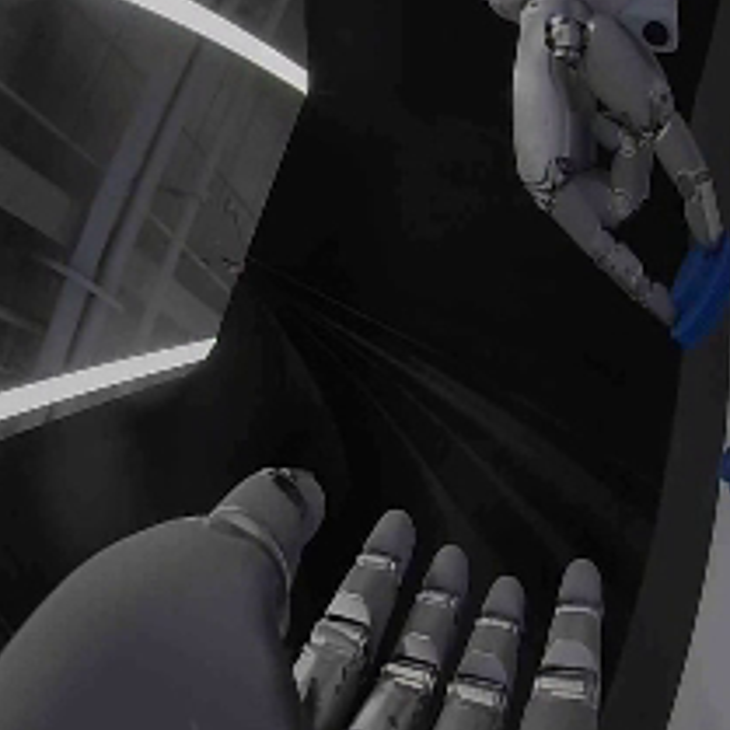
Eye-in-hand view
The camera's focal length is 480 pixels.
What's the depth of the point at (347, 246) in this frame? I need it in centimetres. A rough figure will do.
133 centimetres

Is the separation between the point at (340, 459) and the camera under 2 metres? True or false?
true

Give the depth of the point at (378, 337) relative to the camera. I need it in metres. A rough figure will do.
1.23 metres

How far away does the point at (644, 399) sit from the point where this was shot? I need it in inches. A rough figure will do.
38 inches

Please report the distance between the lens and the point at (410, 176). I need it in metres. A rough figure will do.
1.29 metres

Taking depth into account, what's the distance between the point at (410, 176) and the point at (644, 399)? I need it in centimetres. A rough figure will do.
72 centimetres

